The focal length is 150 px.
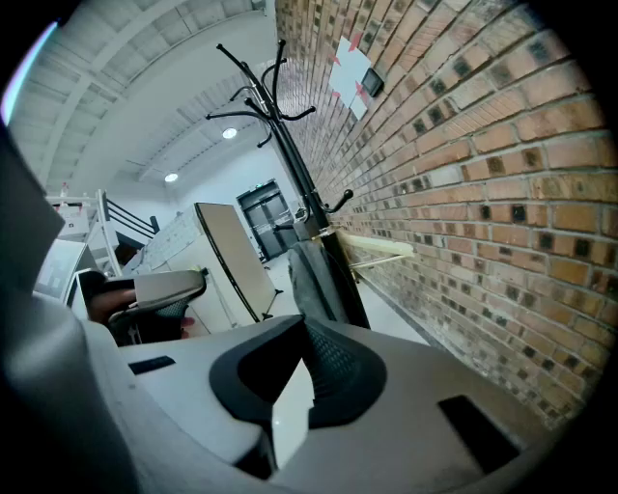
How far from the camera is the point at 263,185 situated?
4805 millimetres

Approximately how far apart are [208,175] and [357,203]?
19.488 ft

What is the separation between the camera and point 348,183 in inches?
38.72

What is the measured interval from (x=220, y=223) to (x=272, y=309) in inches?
52.99

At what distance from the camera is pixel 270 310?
6.200ft

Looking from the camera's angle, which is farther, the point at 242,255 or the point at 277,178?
the point at 277,178

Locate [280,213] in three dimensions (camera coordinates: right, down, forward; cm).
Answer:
(-103.4, -114.7, 514.3)

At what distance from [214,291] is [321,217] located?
177.7cm

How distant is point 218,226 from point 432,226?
1987 mm

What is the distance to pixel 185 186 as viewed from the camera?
452.8 centimetres

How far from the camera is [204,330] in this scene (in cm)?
167.1

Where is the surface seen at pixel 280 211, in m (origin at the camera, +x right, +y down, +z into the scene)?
(-1.034, -1.216, 5.132)

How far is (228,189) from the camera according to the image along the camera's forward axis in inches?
185.54

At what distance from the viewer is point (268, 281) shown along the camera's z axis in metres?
2.25

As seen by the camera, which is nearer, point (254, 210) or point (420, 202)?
point (420, 202)

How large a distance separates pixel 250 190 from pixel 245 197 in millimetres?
357

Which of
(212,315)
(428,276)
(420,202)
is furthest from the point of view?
(212,315)

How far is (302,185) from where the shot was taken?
370mm

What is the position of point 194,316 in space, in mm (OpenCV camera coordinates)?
(-1630, 1020, 1638)

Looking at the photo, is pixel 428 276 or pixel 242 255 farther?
pixel 242 255

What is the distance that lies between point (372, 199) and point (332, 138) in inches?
19.48

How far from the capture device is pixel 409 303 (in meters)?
0.80

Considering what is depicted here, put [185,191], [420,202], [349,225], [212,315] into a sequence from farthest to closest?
1. [185,191]
2. [212,315]
3. [349,225]
4. [420,202]
